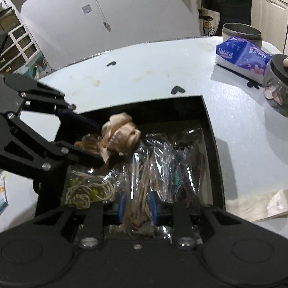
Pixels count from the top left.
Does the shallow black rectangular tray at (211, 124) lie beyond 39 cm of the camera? no
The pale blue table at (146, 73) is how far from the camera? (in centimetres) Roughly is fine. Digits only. 35
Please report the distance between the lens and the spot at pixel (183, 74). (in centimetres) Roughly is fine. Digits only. 32
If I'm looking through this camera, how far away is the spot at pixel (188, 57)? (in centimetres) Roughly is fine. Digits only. 35
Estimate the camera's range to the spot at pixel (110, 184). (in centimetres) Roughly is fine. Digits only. 19
